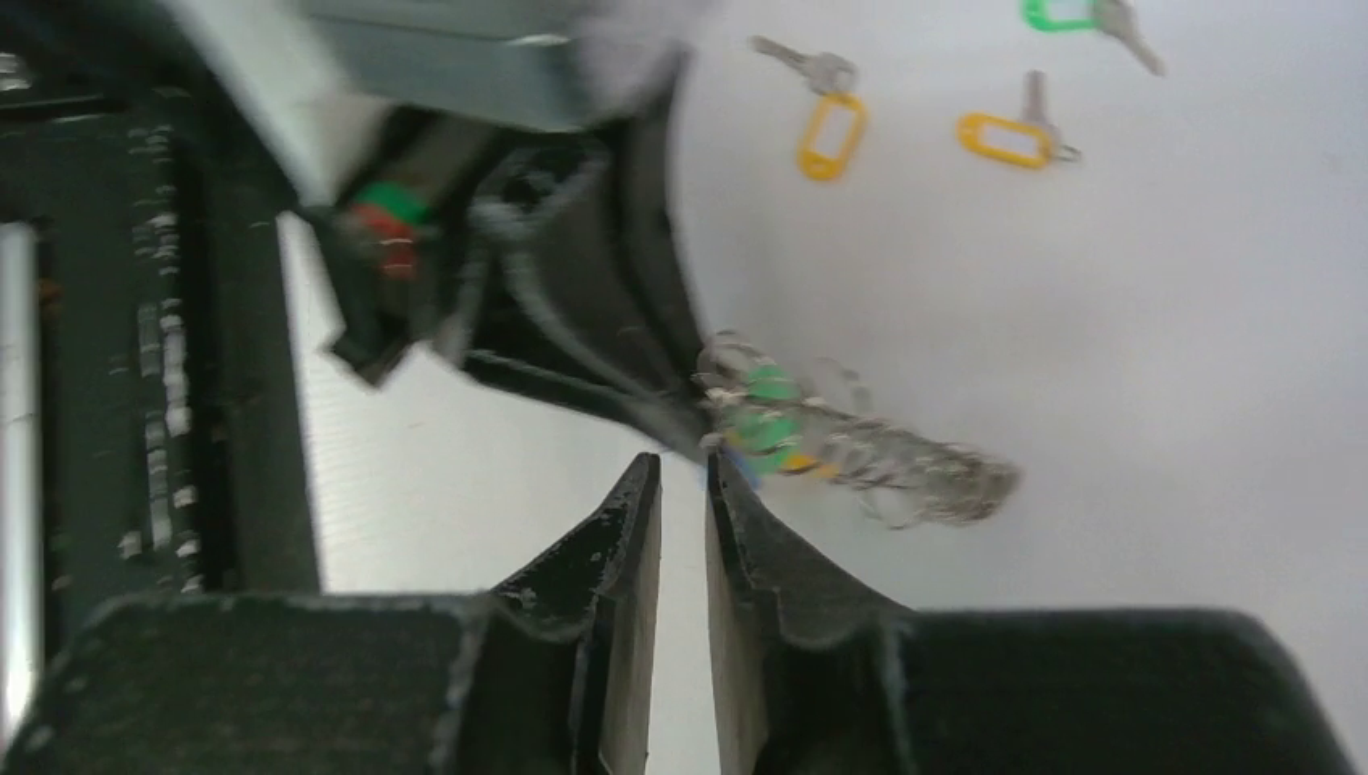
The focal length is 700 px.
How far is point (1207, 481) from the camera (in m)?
0.307
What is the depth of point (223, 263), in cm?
28.3
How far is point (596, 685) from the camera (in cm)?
5.0
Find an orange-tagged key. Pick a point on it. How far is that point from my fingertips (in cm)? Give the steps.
Where the fingertips would meet: at (681, 468), depth ≈ 14.9 cm
Orange-tagged key: at (838, 117), depth ≈ 33.3 cm
Ahead = object depth - fingertip depth = 33.3 - 14.9 = 18.4 cm
Right of the fingertips ≈ 7.3 cm
Down from the fingertips ≈ -14.7 cm
Total distance = √(ahead² + right² + down²) = √(18.4² + 7.3² + (-14.7)²) = 24.7 cm
